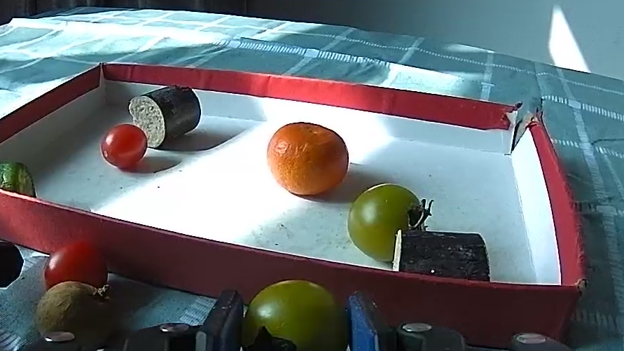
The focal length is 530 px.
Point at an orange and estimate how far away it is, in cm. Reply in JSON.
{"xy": [309, 157], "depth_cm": 26.9}
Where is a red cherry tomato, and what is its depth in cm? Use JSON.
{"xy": [126, 142], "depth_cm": 29.1}
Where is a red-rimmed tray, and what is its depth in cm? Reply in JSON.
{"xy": [204, 221], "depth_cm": 25.9}
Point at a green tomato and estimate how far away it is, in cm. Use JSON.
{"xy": [293, 328], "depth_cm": 12.7}
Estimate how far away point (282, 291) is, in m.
0.134
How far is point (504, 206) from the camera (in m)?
0.279
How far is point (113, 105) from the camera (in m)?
0.388
